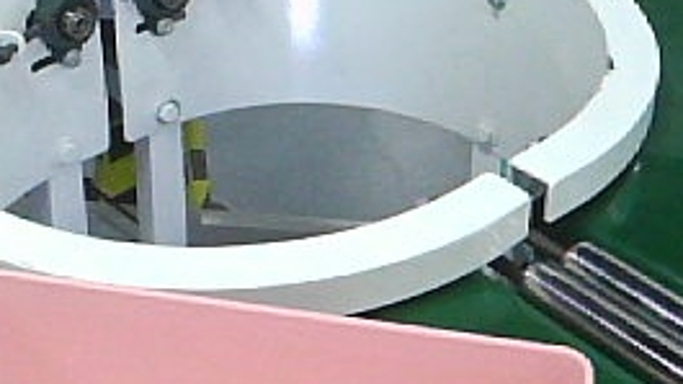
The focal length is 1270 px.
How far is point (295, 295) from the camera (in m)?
0.754
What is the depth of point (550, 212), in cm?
85.4
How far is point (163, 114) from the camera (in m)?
1.309
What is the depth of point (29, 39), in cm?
114.5
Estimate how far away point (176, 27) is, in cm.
128.3
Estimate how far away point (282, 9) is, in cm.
131.0
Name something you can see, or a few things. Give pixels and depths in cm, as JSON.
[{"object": "white inner conveyor ring", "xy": [307, 94], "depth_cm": 135.6}]
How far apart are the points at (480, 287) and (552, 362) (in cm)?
19.7
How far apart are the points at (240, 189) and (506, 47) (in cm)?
108.3
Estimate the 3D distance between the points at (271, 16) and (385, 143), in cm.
113.0
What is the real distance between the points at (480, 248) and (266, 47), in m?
0.570
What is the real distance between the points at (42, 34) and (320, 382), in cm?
60.1
